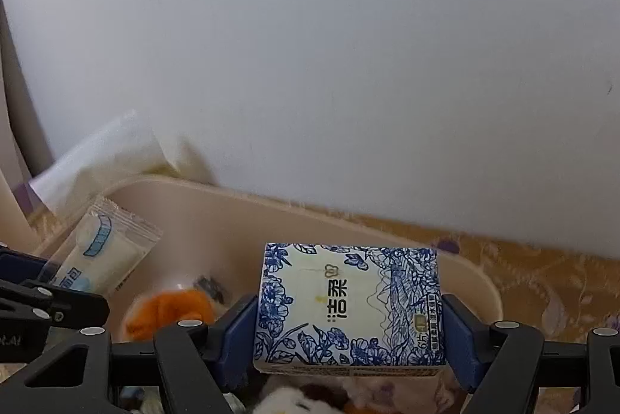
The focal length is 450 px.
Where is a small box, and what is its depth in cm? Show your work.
Location: (335, 309)
Edges: (348, 374), (352, 246)
Apparent size = √((352 − 348)² + (374 − 246)²) = 128 px
Actual size ≈ 3.7 cm
Depth = focal length × actual size ÷ apparent size = 450 × 3.7 ÷ 128 = 13.0 cm
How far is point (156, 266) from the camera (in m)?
0.309
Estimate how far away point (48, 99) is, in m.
0.498
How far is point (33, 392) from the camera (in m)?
0.055
